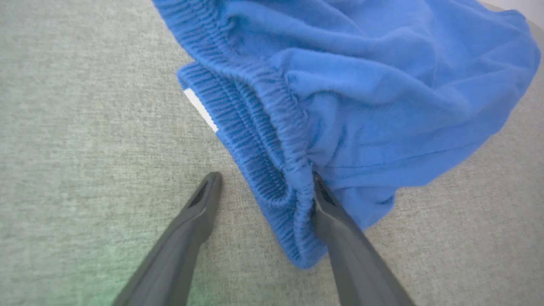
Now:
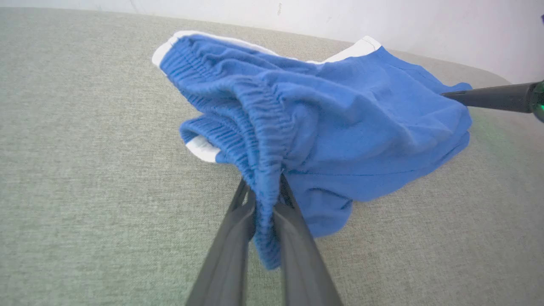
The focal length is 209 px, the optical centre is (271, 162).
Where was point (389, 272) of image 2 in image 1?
[409, 284]
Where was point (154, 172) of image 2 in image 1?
[72, 153]
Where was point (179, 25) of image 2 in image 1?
out of view
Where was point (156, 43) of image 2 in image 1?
out of view
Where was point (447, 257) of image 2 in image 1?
[480, 257]
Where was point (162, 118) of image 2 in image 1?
[87, 68]
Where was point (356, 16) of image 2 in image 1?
out of view
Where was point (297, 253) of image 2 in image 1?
on the gripper
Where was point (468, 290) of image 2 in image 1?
[499, 296]
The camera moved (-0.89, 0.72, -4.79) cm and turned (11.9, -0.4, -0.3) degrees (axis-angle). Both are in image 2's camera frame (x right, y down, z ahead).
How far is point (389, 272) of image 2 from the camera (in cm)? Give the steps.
Match in image 1: (409, 284)
Lens distortion: small
Corrected for the turn = (409, 284) rotated by (-11.9, 0.4, 0.3) degrees = (433, 353)
Shift in y = 353 - 272 = 81 px
Pixels from centre = 353 - 162 = 191 px
Depth = (focal length · move down - pixels from centre · move ahead) / shift = (209 · 0.72 - 191 · (-4.79)) / 81 = (150.48 - (-914.89)) / 81 = 1065.37 / 81 = 13.2 cm
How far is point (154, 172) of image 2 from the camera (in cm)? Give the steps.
Match in image 1: (72, 153)
Lens distortion: too large to triangulate
Depth ≈ 13.3 cm
